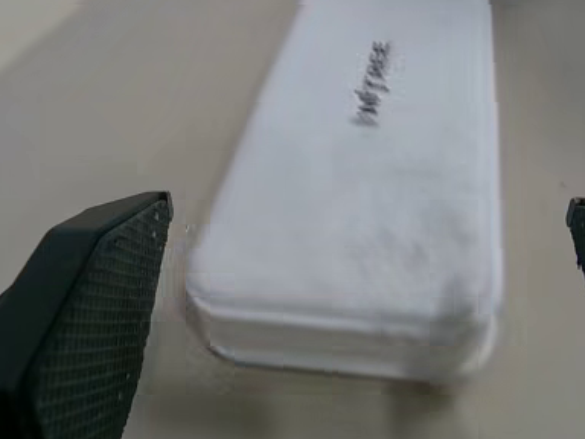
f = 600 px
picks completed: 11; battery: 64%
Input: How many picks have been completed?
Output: 11 picks
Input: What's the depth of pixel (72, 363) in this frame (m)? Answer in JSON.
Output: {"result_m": 0.068}
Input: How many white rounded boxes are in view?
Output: One
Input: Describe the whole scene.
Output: A smooth white case-like object with rounded corners rests on a dull beige-grey surface, with some blurry dark writing towards its far end. A black gripper finger with a textured pad is at the left, and a small part of another shows at the right edge. The image is slightly blurred.
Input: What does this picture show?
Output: A white, rounded rectangular object with dark lettering lies on a plain greyish-beige surface between black gripper fingers.
